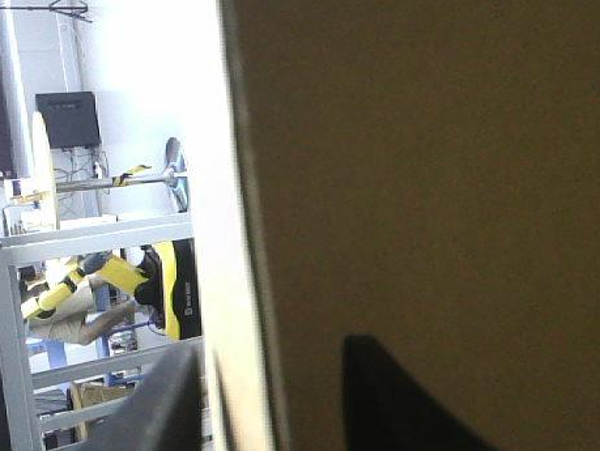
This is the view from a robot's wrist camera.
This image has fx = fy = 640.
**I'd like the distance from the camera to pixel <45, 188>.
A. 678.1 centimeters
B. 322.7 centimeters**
B.

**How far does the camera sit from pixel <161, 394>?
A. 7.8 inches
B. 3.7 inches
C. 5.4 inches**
B.

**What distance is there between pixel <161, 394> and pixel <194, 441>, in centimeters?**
0.8 centimeters.

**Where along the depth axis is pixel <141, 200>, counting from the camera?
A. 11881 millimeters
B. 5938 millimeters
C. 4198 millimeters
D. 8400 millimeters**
C.

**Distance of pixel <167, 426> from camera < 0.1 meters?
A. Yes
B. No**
A.

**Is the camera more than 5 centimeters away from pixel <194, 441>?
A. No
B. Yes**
B.

